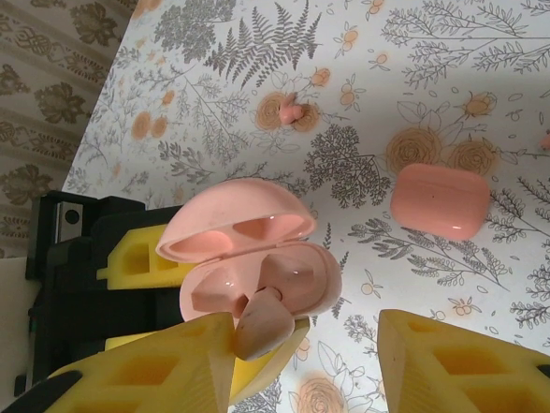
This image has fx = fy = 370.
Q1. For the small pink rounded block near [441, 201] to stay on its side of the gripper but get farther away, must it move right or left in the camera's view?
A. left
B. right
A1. B. right

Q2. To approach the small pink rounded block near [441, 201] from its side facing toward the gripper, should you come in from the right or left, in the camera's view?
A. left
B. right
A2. A. left

